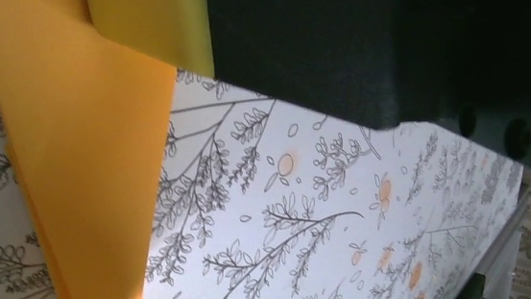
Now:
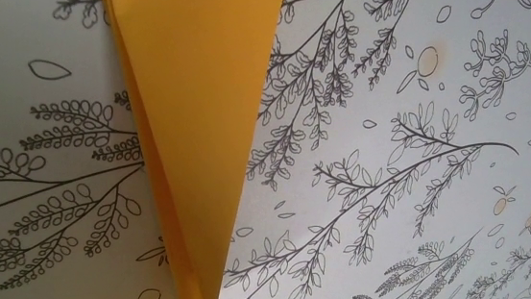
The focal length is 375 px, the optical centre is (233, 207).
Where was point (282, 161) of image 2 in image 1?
[176, 260]
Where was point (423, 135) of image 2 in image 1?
[289, 217]
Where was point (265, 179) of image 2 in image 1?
[162, 278]
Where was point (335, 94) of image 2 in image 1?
[215, 202]
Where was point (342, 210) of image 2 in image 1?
[230, 288]
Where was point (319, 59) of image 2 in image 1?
[199, 178]
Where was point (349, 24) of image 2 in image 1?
[221, 149]
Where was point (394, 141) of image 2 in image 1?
[266, 227]
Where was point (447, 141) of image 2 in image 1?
[309, 219]
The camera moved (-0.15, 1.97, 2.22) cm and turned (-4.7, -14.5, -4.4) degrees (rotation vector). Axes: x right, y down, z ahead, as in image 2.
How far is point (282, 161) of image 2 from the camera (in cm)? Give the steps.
In image 1: (176, 260)
Lens distortion: small
Without the rotation = (176, 260) rotated by (4.7, 14.5, 4.4) degrees = (269, 228)
Disparity in y = 228 − 161 = 67 px
Pixels from centre = 228 − 207 = 21 px
Depth = (focal length × move down − pixels from centre × move ahead) ÷ disparity = (375 × 1.97 − 21 × 2.22) ÷ 67 = (738.75 − 46.62) ÷ 67 = 692.13 ÷ 67 = 10.3 cm
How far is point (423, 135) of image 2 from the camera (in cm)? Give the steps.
In image 1: (289, 217)
Lens distortion: small
Without the rotation = (289, 217) rotated by (4.7, 14.5, 4.4) degrees = (392, 194)
Disparity in y = 194 − 135 = 59 px
Pixels from centre = 194 − 207 = -13 px
Depth = (focal length × move down − pixels from centre × move ahead) ÷ disparity = (375 × 1.97 − (-13) × 2.22) ÷ 59 = (738.75 − (-28.86)) ÷ 59 = 767.61 ÷ 59 = 13.0 cm
